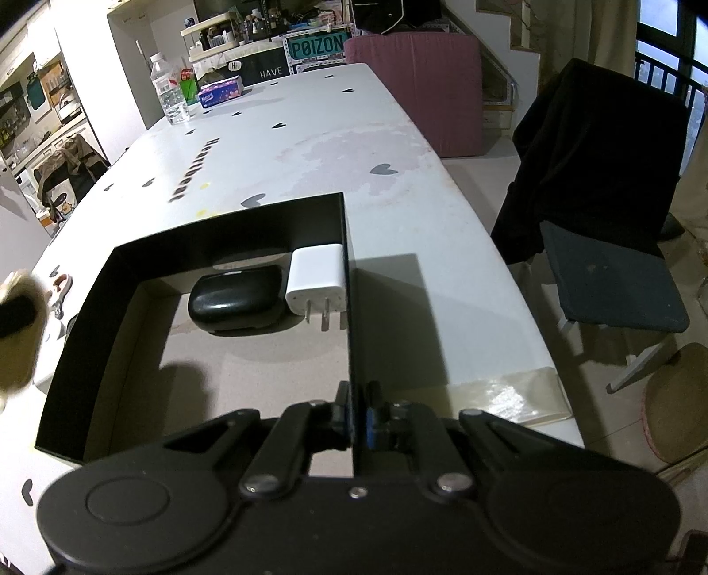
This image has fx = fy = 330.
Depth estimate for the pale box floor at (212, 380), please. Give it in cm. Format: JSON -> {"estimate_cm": 20.5}
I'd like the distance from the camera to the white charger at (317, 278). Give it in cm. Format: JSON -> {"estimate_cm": 21.3}
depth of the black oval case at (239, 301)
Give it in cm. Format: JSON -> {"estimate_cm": 21.3}
